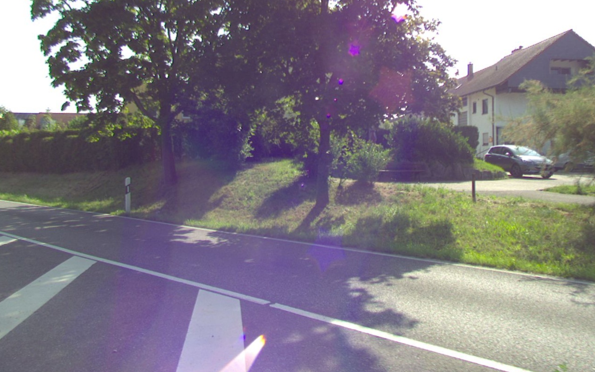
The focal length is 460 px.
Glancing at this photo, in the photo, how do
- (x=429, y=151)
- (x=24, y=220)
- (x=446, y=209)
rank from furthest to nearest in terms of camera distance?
(x=429, y=151) → (x=24, y=220) → (x=446, y=209)

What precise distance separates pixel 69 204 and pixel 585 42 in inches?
1559

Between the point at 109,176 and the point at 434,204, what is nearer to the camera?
the point at 434,204

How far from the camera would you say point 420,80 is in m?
10.8

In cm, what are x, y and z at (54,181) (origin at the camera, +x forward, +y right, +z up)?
(2346, -1208, 25)

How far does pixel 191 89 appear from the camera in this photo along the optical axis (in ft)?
45.0

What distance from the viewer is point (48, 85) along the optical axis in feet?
52.5

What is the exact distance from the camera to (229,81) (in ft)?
44.9

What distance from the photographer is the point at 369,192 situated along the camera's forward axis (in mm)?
13103

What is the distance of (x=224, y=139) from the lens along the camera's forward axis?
16494 mm

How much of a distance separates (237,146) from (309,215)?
20.6 feet

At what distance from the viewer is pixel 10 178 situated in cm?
2776

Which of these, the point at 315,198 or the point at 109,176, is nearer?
the point at 315,198

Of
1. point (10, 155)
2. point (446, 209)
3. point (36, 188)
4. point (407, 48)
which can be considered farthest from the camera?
point (10, 155)

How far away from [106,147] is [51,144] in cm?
536

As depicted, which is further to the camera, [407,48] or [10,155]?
[10,155]

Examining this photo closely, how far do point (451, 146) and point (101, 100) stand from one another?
14.1 metres

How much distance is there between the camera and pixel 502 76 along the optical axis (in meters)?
37.8

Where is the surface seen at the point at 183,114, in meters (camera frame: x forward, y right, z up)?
(14.40, -3.55, 2.19)

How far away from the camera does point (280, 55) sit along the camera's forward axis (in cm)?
1071

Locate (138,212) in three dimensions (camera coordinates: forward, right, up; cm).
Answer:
(1434, -484, -77)

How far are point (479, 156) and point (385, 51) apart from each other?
11.8 m

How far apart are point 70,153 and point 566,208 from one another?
21.6 metres
